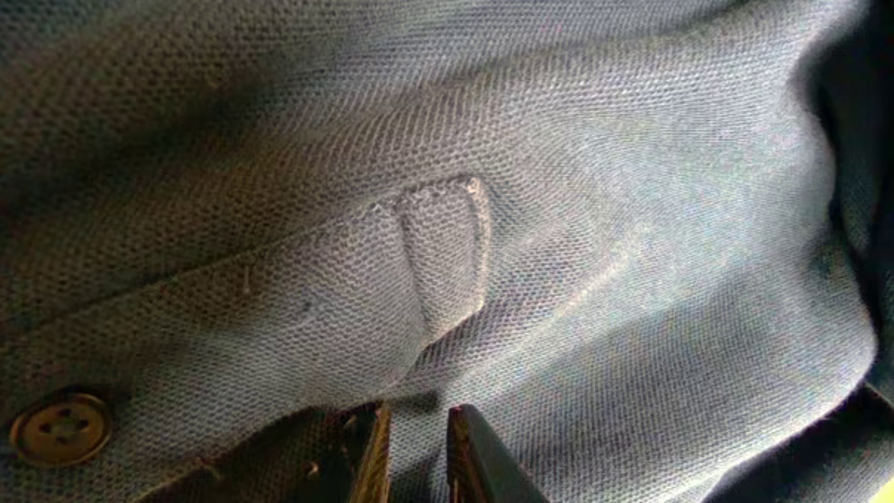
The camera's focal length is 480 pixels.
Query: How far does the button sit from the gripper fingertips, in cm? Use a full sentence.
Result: Measured at the fingertips, my distance to the button is 5.8 centimetres.
